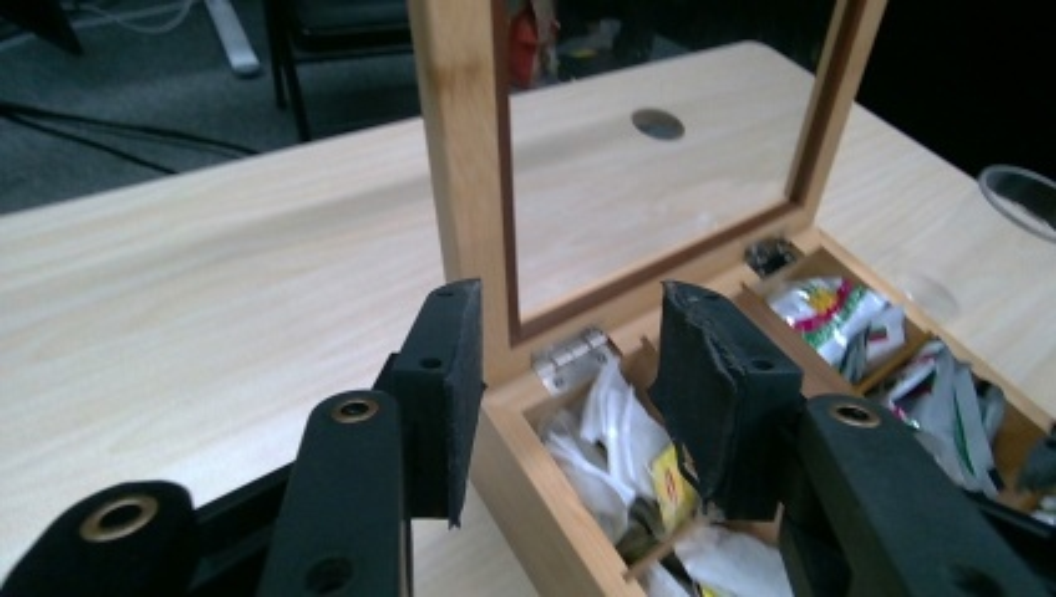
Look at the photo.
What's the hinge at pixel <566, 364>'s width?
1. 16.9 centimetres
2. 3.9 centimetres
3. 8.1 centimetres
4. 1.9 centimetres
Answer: 4
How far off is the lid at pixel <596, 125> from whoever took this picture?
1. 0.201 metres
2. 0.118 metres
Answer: 1
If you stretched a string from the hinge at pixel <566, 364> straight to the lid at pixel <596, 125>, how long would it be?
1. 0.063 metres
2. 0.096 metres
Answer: 2
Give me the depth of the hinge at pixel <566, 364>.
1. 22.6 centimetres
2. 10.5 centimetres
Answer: 1
